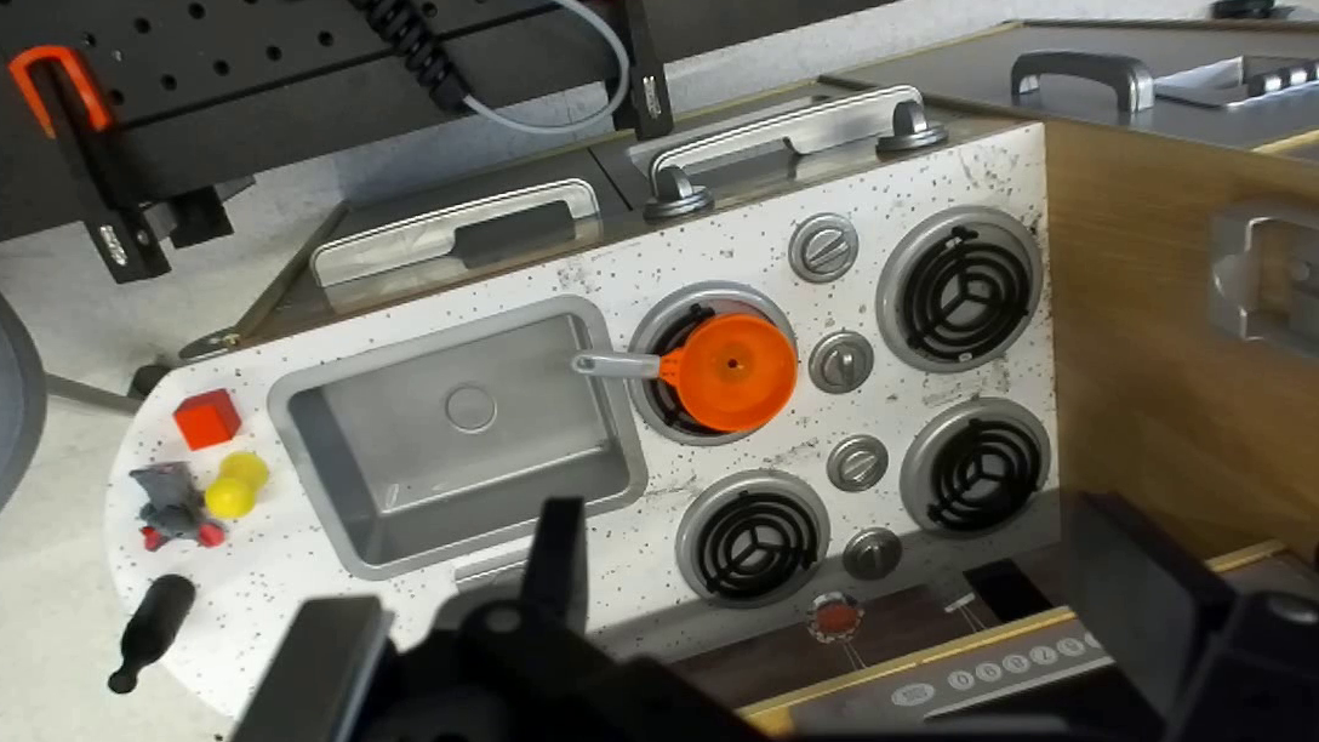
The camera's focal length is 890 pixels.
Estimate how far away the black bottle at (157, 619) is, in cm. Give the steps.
Real size ≈ 9.6 cm
Edges: (115, 691), (182, 577)
Apparent size = sqrt((182 - 115)^2 + (691 - 577)^2) = 132 px
Distance = focal length * real size / apparent size = 890 * 9.6 / 132 = 64.7 cm
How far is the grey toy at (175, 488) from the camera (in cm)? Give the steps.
Real size ≈ 5.4 cm
Edges: (170, 462), (184, 537)
Apparent size = sqrt((184 - 170)^2 + (537 - 462)^2) = 76 px
Distance = focal length * real size / apparent size = 890 * 5.4 / 76 = 63.2 cm
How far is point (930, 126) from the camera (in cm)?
65.5
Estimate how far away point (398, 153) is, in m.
1.101
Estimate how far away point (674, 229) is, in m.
0.630
